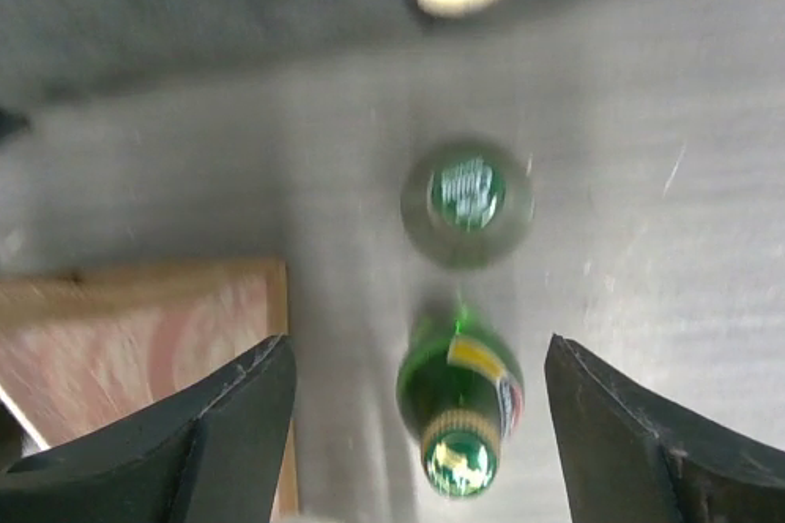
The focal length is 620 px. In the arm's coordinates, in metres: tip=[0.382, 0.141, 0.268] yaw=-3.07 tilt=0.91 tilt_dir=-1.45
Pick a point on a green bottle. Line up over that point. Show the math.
Green bottle: pixel (459, 375)
Spot straight below the gripper: (449, 318)
Gap right in the image ~ 0.007 m
Gap up in the image ~ -0.022 m
Image right, in the arm's axes = (cos(yaw), sin(yaw)) = (cos(-3.07), sin(-3.07)) = (-0.997, -0.072)
Image up, in the arm's axes = (-sin(yaw), cos(yaw)) = (0.072, -0.997)
Move = gap right * image right + gap up * image up = 0.007 * (-0.997, -0.072) + (-0.022) * (0.072, -0.997) = (-0.009, 0.021) m
Target = tip + move = (0.382, 0.141) + (-0.009, 0.021) = (0.373, 0.162) m
Length of the move = sqrt((-0.009)**2 + 0.021**2) = 0.023 m
Already lined up (within 0.02 m)? 0.023 >= 0.02, so no
